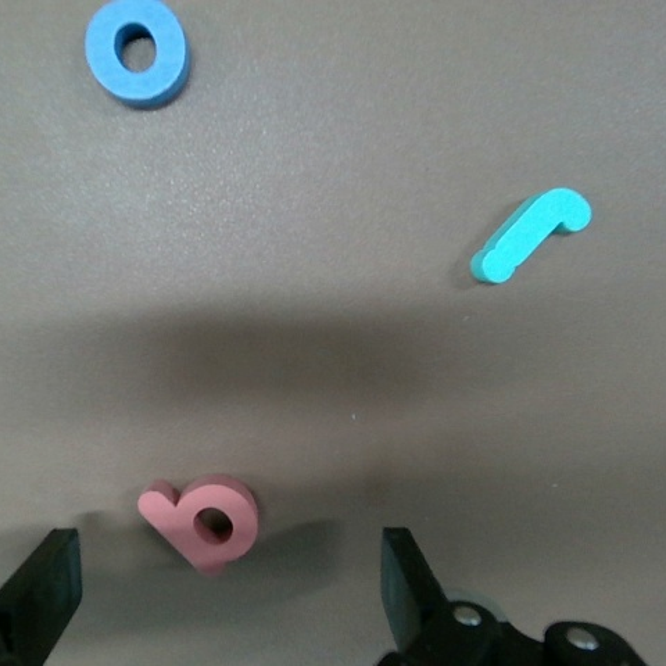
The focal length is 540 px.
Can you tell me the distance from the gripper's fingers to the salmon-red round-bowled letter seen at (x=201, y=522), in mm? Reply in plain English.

The straight-line distance between the gripper tips and the salmon-red round-bowled letter seen at (x=201, y=522) is 13 mm.

